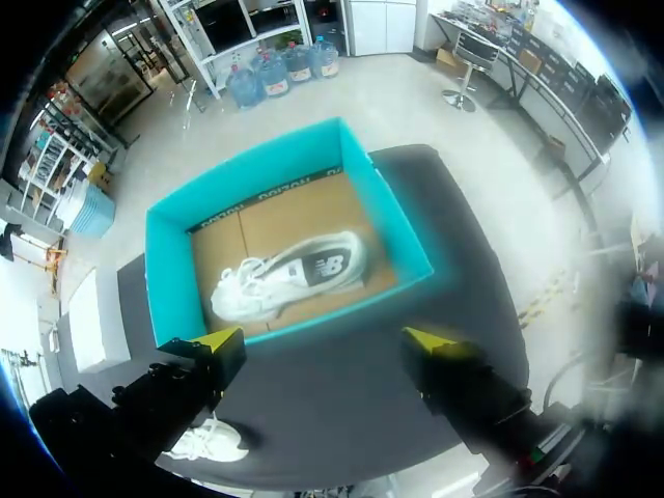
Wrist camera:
**I'm checking: the point at (402, 128) further than 31 inches from the camera? (yes/no)**
Yes

**For this image, determine the depth of the point at (376, 264). [inches] Digits only.**
15.2

**Please determine how far apart the point at (156, 162) and the point at (402, 128) are. [inches] Digits only.**
97.6

**How far back from the lens is the point at (480, 250)? [inches] Digits only.**
14.7

**So how far away from us is the point at (218, 269) in this picture? [inches] Digits only.**
16.8

**Quick one: the point at (156, 162) or the point at (436, 214), which is farther out from the camera?**
point at (156, 162)

